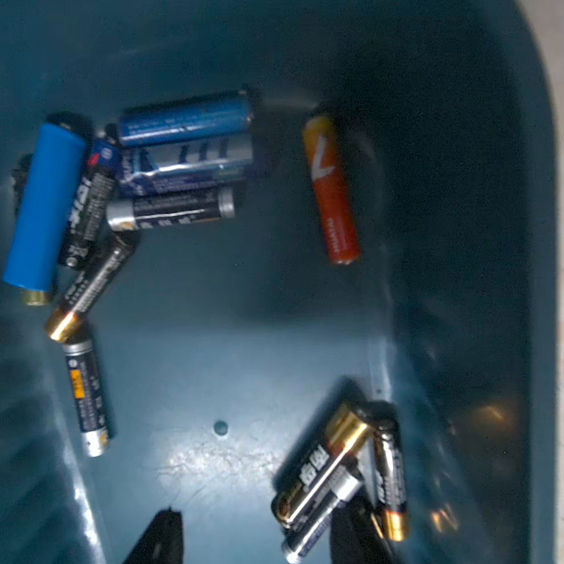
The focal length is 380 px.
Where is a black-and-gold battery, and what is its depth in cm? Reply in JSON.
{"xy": [347, 431], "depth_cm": 14.1}
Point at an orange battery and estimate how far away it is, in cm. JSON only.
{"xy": [321, 146], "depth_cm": 12.2}
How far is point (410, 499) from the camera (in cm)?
14.7
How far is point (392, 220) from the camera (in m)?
0.126
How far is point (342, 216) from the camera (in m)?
0.125
